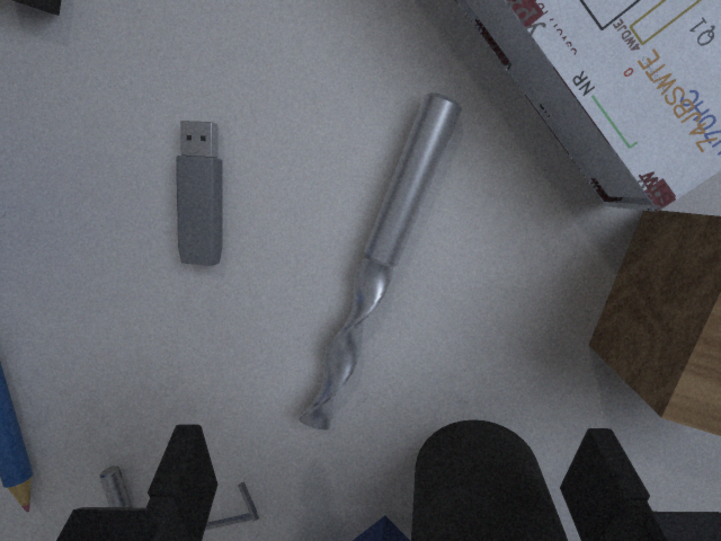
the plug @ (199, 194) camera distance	6.0 inches
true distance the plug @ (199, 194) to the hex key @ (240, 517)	5.4 inches
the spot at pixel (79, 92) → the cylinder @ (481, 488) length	7.7 inches
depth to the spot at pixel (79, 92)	6.3 inches
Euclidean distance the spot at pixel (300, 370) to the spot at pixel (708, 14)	6.2 inches
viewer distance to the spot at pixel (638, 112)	4.1 inches
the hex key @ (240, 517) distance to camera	7.2 inches
